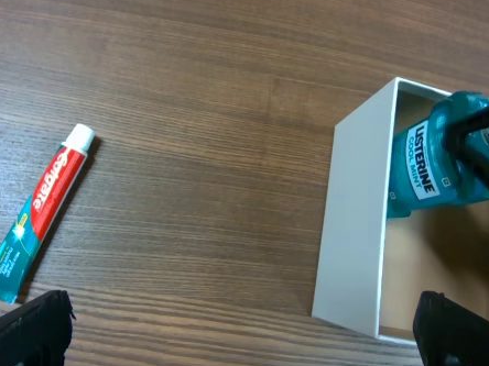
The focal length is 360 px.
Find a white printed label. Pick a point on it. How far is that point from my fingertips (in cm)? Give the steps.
Where the fingertips would meet: at (241, 308), depth ≈ 9.5 cm
White printed label: at (422, 179), depth ≈ 24.8 cm
Ahead = object depth - fingertip depth = 24.8 - 9.5 = 15.3 cm
Right of the fingertips ≈ 12.5 cm
Down from the fingertips ≈ -3.6 cm
Total distance = √(ahead² + right² + down²) = √(15.3² + 12.5² + (-3.6)²) = 20.1 cm
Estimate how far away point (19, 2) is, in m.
0.33
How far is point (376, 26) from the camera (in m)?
0.40
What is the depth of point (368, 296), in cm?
22.9
